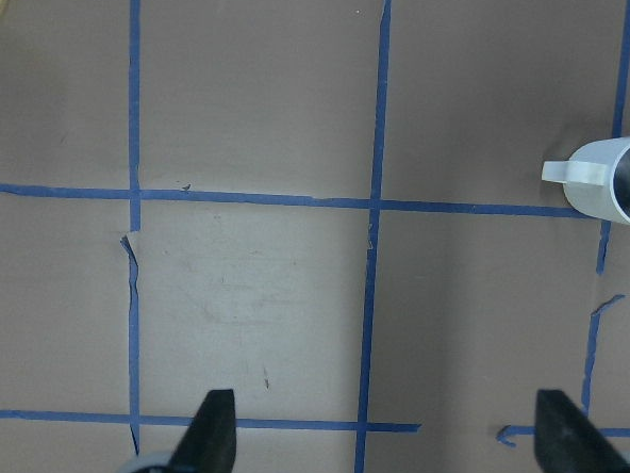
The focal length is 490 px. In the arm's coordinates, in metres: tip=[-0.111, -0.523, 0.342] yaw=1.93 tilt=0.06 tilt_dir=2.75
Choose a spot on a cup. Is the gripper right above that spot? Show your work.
Cup: pixel (623, 180)
Spot straight below the gripper: (345, 256)
Error right in the picture ~ 0.284 m
Error up in the picture ~ 0.072 m
Picture right, in the arm's axes = (cos(yaw), sin(yaw)) = (cos(1.93), sin(1.93)) = (-0.352, 0.936)
Picture up, in the arm's axes = (-sin(yaw), cos(yaw)) = (-0.936, -0.352)
Move = error right * picture right + error up * picture up = 0.284 * (-0.352, 0.936) + 0.072 * (-0.936, -0.352) = (-0.167, 0.240) m
Target = tip + move = (-0.111, -0.523) + (-0.167, 0.240) = (-0.278, -0.283) m
Distance to move = sqrt((-0.167)**2 + 0.240**2) = 0.292 m
Lined up (within 0.02 m)? 0.292 >= 0.02, so no
